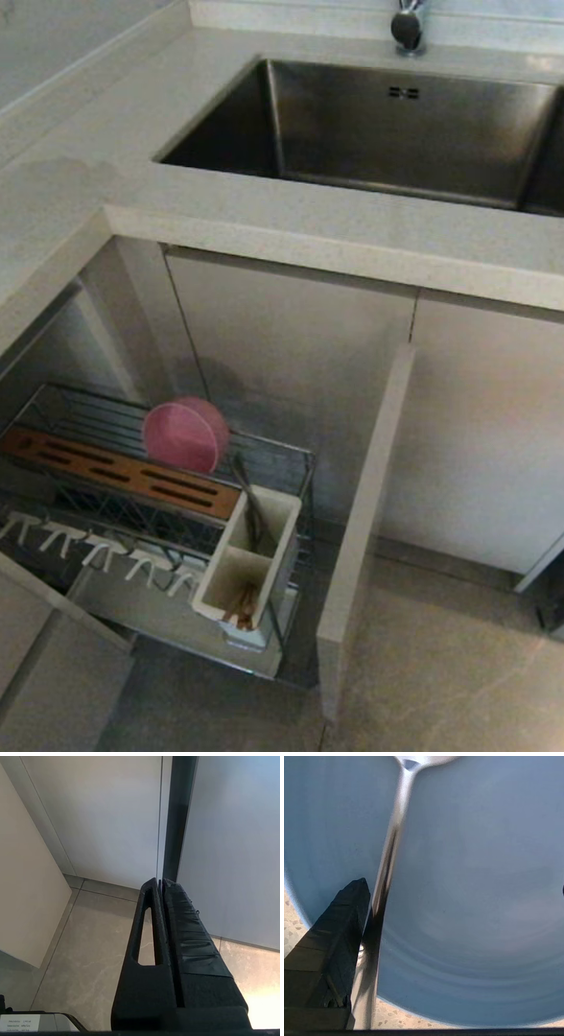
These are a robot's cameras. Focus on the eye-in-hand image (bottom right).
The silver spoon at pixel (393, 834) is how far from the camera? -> 13.1 cm.
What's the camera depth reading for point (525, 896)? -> 14.5 cm.
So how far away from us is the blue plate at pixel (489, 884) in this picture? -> 14.4 cm.
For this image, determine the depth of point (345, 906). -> 9.7 cm.
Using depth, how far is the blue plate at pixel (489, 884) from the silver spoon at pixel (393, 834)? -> 6.0 cm.
